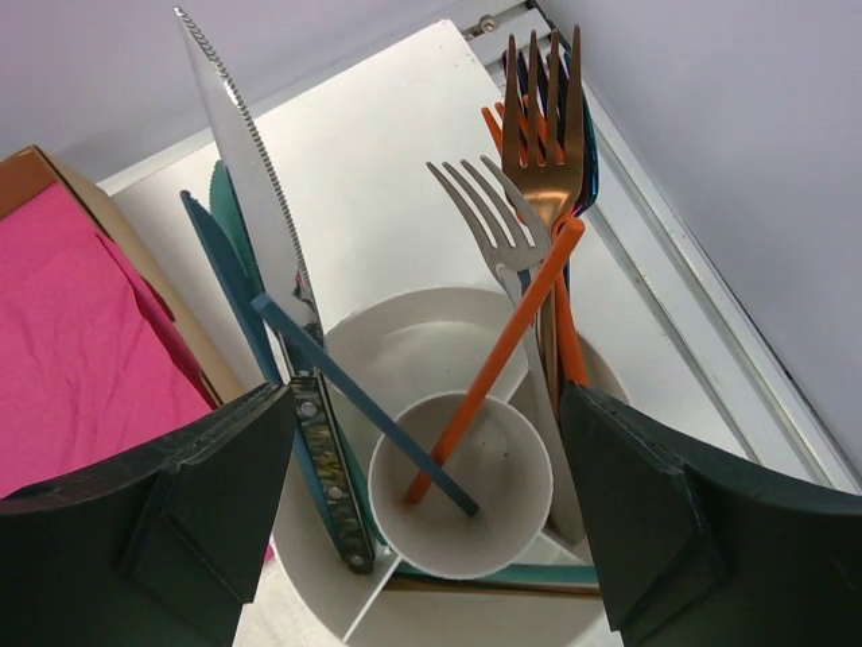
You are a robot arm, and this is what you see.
A crop window starts centred on the image; to bring it closer to the orange handle @ <573, 228>, should it slide right or left? right
Which of the white cup @ <501, 464> or the orange handle @ <573, 228> sits with a smaller gap to the image's upper border? the orange handle
